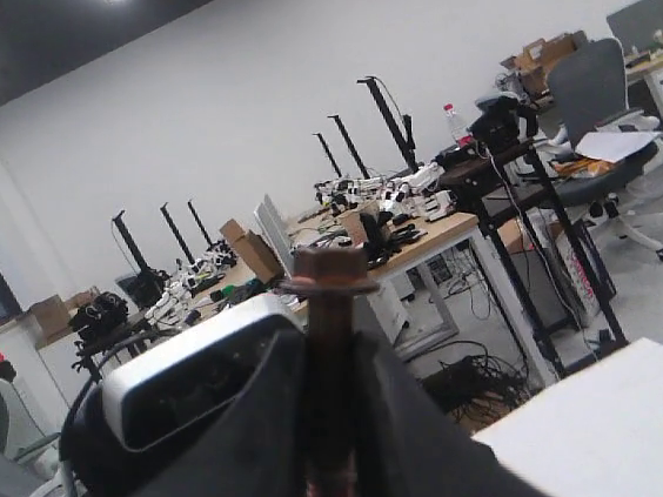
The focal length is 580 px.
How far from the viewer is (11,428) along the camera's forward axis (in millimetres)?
2195

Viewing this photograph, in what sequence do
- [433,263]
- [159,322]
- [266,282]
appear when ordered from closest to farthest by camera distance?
[266,282] < [159,322] < [433,263]

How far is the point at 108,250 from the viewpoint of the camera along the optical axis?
5002 millimetres

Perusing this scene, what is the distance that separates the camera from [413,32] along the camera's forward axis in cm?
465.7

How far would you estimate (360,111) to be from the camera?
4764mm

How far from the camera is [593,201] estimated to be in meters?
2.650

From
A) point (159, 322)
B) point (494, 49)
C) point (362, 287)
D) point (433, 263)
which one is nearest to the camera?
point (362, 287)

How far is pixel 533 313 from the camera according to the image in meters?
2.143

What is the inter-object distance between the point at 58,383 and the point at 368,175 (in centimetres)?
291.1

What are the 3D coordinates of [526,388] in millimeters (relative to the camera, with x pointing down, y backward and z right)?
(484, -2044, 676)

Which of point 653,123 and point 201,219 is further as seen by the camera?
point 201,219

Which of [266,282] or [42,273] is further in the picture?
[42,273]

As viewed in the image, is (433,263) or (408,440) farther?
(433,263)

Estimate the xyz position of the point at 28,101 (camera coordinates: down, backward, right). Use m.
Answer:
(-1.260, -4.882, -2.593)

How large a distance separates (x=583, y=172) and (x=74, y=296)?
4081 mm

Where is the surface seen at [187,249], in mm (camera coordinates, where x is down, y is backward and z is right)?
(6, -3559, -891)

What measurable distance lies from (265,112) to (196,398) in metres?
4.782

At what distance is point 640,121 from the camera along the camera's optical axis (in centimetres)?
261.0

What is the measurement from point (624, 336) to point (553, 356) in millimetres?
288

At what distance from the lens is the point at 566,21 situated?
4524 mm

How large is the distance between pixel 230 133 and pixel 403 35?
166.1 centimetres

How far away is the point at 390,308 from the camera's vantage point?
3.260 m

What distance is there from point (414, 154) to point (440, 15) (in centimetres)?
304.7
